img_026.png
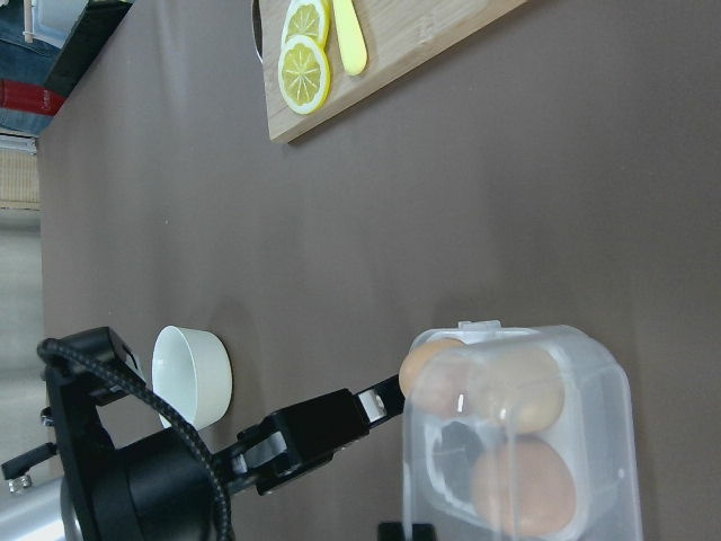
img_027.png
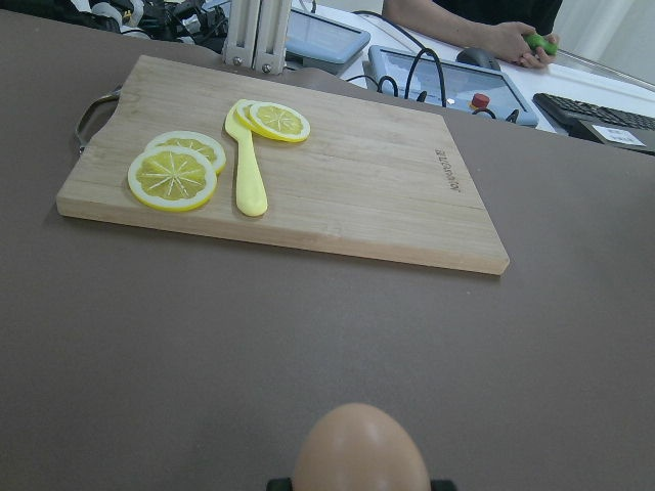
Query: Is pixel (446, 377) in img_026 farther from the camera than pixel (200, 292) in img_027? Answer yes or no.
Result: No
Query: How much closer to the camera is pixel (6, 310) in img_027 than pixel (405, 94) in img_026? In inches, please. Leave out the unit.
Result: 3.9
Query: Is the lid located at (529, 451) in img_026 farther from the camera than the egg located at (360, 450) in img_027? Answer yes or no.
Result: Yes
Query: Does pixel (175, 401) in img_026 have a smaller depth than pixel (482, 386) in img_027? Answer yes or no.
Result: No
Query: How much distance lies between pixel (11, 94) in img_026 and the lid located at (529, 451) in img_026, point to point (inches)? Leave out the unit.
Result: 53.8
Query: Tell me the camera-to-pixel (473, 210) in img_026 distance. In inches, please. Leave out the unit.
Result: 12.5
